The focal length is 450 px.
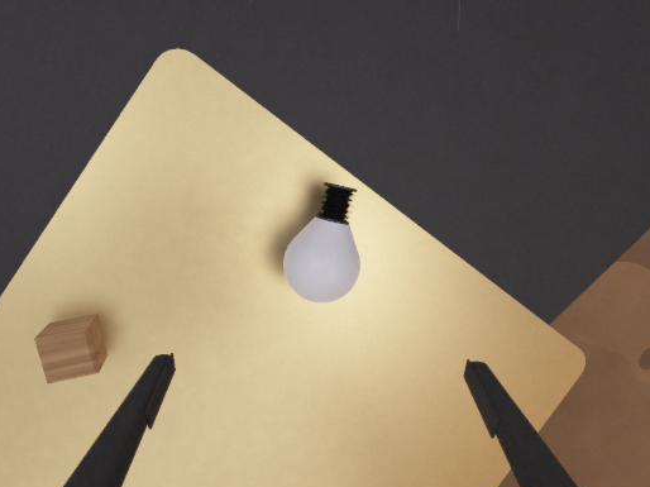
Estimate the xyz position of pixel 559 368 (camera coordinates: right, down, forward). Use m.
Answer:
(0.146, 0.079, 0.289)

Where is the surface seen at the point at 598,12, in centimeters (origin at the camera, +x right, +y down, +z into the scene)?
(14.6, -12.4, 25.3)

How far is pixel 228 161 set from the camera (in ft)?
0.706

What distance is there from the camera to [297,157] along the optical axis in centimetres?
22.4

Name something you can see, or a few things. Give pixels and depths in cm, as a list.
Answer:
- bulb (324,251): 20.0 cm
- cube (71,348): 19.0 cm

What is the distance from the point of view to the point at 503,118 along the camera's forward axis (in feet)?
0.818

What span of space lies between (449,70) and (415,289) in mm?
117

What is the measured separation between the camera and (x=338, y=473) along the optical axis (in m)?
0.261

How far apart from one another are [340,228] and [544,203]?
133 millimetres

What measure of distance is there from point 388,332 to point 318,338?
4.1 cm

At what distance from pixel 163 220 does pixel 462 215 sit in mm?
159

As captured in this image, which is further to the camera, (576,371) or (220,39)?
(576,371)

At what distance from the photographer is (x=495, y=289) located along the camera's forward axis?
266 millimetres

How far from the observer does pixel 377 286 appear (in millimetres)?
247

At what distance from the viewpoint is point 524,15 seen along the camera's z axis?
242 millimetres

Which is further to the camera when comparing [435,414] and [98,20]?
[435,414]

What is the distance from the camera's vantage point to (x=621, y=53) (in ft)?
0.856

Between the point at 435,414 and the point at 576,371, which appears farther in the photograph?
the point at 576,371
